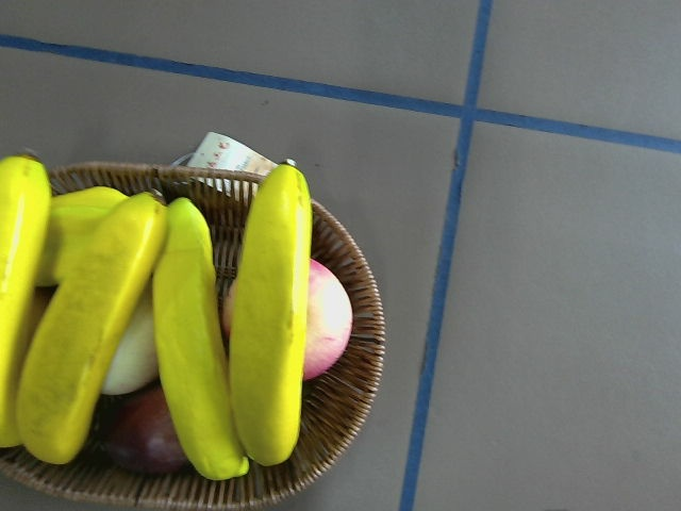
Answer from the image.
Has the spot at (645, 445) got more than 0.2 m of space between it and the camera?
Yes
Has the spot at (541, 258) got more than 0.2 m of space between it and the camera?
Yes
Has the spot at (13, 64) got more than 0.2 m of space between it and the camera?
Yes
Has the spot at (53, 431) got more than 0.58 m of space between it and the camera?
No
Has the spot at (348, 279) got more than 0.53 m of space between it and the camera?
No
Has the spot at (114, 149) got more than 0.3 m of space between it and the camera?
Yes
